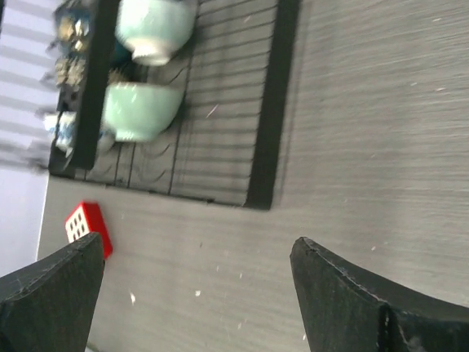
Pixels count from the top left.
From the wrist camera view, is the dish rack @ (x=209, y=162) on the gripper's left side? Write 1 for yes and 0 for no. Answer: 0
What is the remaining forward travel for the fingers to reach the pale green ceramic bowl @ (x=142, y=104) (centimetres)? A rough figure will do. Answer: The gripper's remaining advance to be level with the pale green ceramic bowl @ (x=142, y=104) is 27 cm.
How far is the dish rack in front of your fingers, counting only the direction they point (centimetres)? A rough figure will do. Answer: Looking down the gripper's axis, the fingertips are behind the dish rack by 25 cm.
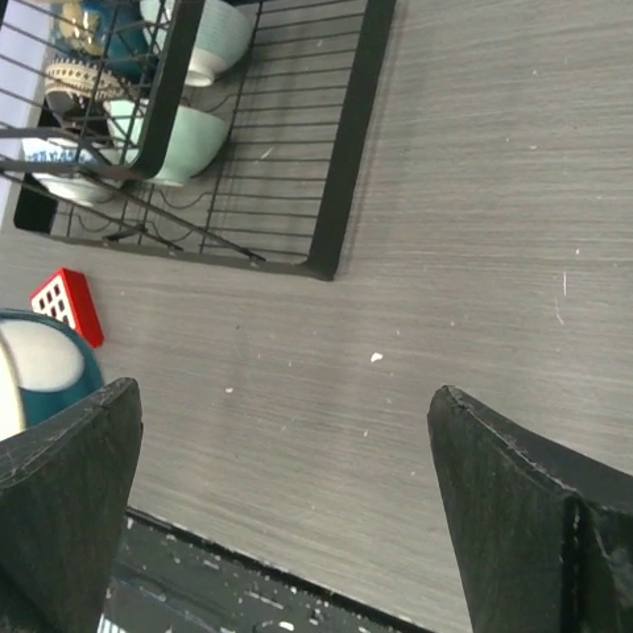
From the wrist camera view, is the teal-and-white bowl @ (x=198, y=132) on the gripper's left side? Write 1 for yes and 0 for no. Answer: 1
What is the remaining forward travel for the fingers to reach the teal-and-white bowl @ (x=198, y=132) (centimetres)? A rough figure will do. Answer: The gripper's remaining advance to be level with the teal-and-white bowl @ (x=198, y=132) is 39 cm.
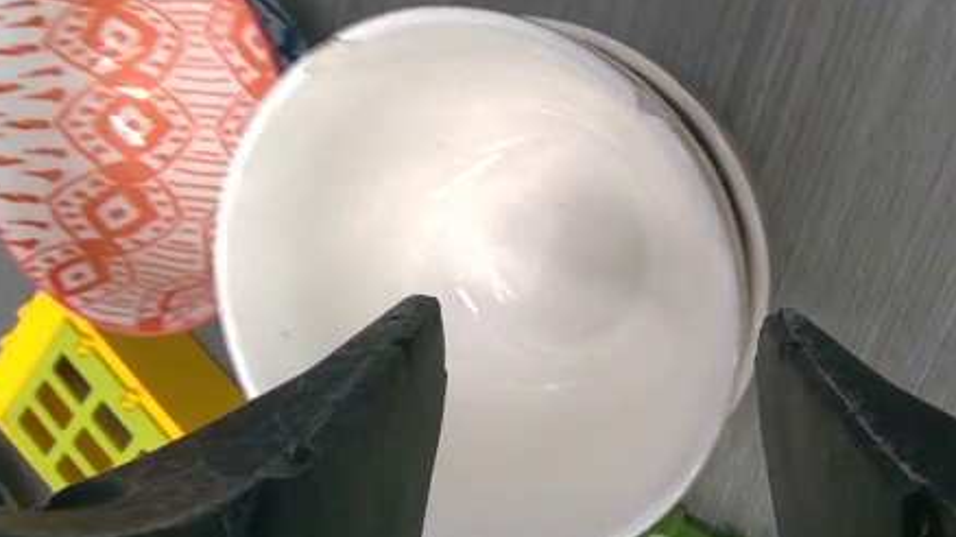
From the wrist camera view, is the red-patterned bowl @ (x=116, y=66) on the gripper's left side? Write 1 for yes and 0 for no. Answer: 1
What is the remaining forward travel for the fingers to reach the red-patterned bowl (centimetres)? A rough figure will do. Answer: The gripper's remaining advance to be level with the red-patterned bowl is 15 cm.
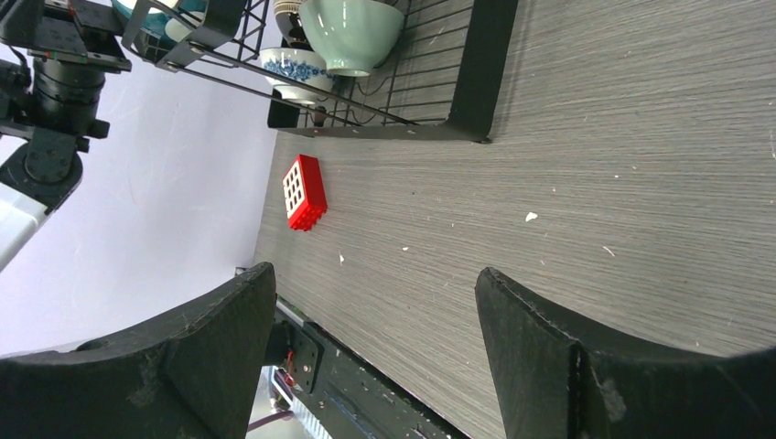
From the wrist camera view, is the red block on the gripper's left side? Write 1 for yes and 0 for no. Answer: 1
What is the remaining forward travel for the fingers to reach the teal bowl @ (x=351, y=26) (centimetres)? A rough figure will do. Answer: The gripper's remaining advance to be level with the teal bowl @ (x=351, y=26) is 34 cm.
